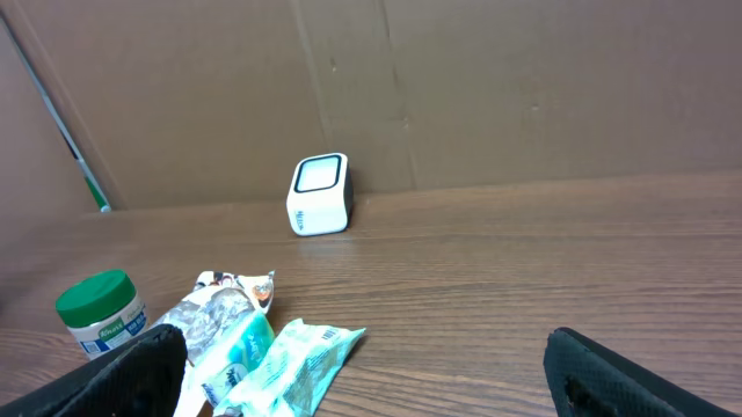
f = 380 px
In the gripper's forward direction, the gap from the tips to the green-lidded jar near [101, 312] measures 0.216 meters.
The separation between the fingertips and the teal packet near [282, 389] measures 0.217 meters.
The side-to-side move that centers the gripper on the green-lidded jar near [101, 312] is 0.263 meters left.
